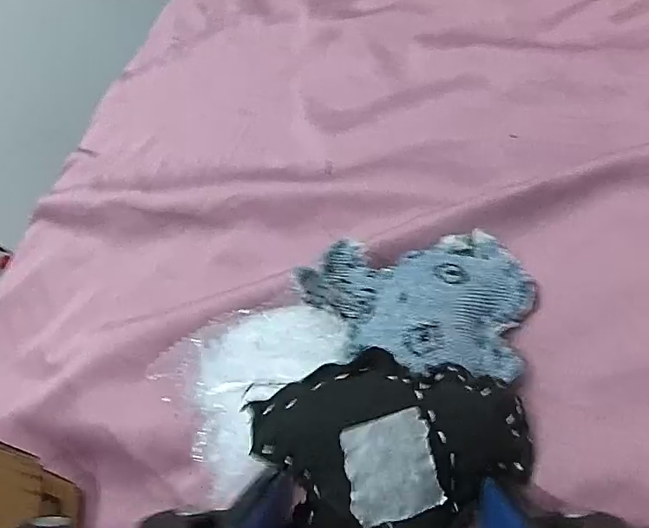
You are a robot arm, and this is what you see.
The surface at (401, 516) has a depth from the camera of 120 millimetres.
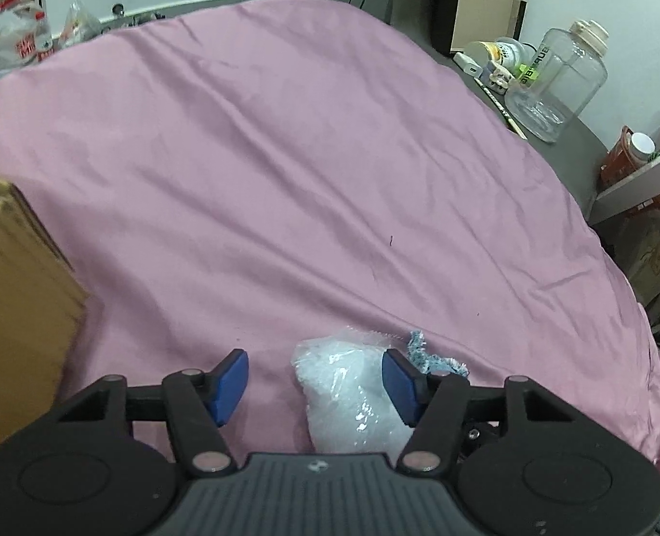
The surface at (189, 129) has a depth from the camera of 222 millimetres.
